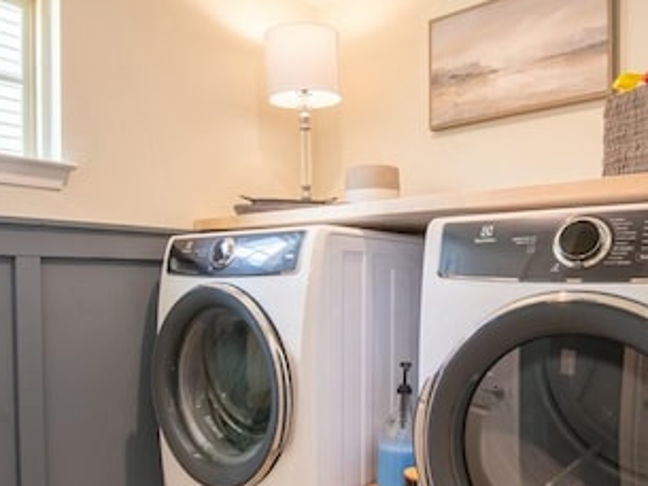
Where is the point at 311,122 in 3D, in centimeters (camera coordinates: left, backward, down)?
(4, -238, -48)

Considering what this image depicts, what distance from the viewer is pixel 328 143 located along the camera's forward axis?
2.37 m

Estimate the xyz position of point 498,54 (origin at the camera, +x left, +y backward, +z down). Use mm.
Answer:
(-580, -1859, -609)

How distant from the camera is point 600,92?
5.30 feet

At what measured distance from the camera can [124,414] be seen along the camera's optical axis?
1698 mm

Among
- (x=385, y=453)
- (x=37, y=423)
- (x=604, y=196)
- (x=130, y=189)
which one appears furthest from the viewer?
(x=130, y=189)

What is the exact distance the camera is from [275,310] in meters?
1.28

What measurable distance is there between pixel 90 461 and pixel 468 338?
124cm

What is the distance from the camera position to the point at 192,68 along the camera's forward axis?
2.00 metres

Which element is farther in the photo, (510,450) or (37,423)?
(37,423)

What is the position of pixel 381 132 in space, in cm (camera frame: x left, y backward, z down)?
(-23, -220, -41)

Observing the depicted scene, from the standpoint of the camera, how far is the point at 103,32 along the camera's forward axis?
1.78 m

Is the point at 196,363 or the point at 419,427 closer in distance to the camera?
the point at 419,427

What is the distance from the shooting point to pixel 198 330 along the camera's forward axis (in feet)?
5.06

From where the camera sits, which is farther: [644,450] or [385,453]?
[385,453]

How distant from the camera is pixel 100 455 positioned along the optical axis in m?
1.64

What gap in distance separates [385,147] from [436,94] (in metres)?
0.28

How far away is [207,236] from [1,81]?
716 millimetres

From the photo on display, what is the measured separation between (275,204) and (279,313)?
593 millimetres

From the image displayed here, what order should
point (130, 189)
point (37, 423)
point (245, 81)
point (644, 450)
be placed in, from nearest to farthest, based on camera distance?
point (644, 450), point (37, 423), point (130, 189), point (245, 81)

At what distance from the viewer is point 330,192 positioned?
2352mm

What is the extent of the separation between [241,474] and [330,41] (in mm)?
1417

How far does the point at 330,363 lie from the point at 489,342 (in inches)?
18.4
